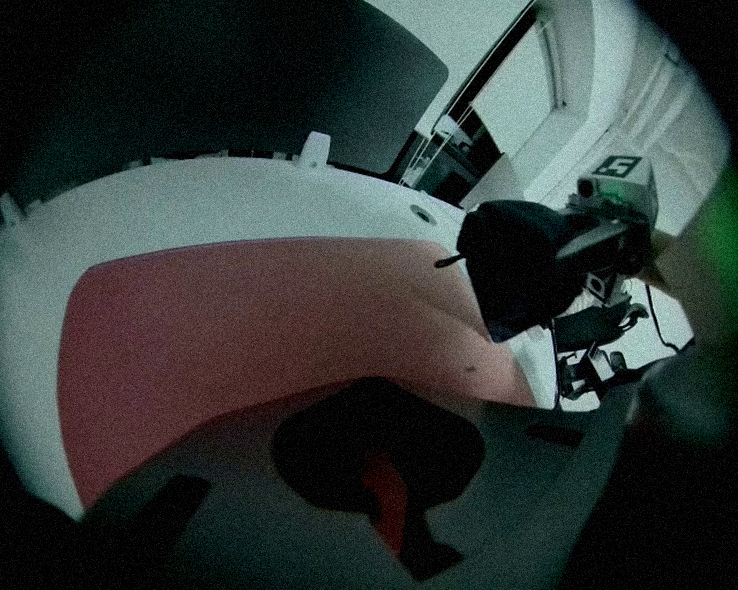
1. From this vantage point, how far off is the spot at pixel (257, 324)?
3.6 inches from the camera.
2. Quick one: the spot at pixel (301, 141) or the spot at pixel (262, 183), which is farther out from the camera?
The spot at pixel (301, 141) is the farther one.
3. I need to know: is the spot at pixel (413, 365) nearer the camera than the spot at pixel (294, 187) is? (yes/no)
Yes
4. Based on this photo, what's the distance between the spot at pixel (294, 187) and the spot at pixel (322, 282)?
I get 5.7 inches.
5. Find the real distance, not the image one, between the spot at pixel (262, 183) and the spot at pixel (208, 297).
Roughly 6.1 inches.
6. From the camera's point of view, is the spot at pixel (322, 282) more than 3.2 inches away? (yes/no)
Yes
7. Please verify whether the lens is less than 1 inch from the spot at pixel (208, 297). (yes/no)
No
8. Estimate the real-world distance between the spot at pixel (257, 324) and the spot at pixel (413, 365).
Around 4.4 inches, point to point.
